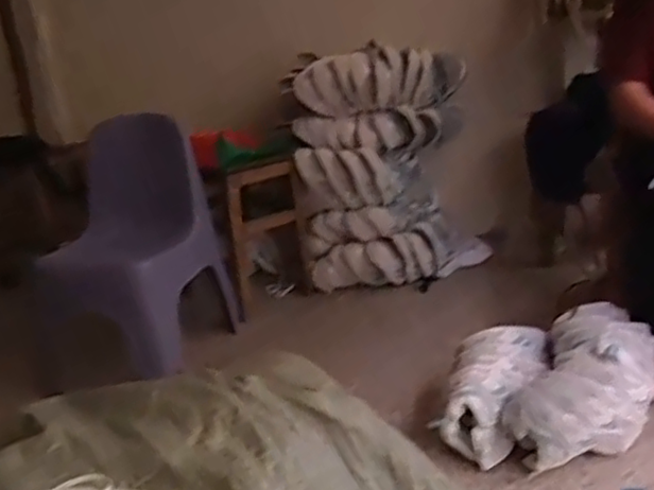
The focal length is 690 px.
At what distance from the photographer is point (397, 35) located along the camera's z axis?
2.173m

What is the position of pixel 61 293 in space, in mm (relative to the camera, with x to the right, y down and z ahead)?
(-565, 103, 1498)

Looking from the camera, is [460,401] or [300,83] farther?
[300,83]

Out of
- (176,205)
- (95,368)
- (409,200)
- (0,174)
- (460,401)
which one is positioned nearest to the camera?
(460,401)

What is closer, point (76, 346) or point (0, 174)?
point (76, 346)

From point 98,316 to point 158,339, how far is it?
0.443ft

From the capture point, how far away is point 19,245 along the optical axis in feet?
7.402

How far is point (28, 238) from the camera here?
2.251 metres

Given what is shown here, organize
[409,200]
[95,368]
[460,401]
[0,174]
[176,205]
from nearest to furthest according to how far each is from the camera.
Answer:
[460,401] → [95,368] → [176,205] → [409,200] → [0,174]

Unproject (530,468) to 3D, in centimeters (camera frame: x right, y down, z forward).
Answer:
(35.0, 38.5, 118.3)

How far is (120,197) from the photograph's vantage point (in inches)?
65.10

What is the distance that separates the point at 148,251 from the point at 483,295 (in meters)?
0.908

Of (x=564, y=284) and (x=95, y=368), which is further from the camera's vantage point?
(x=564, y=284)

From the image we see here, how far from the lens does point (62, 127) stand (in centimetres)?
244.2

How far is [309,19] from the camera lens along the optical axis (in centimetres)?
220.8

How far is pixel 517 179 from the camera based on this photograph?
2.149 metres

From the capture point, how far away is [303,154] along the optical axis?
1781 millimetres

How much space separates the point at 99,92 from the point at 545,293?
1609 millimetres

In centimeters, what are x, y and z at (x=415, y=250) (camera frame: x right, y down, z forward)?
(23.8, 1.6, 185.2)

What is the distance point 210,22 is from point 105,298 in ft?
3.780

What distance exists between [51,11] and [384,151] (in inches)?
50.68

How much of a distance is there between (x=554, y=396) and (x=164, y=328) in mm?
837

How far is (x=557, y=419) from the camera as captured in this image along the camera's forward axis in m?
1.106
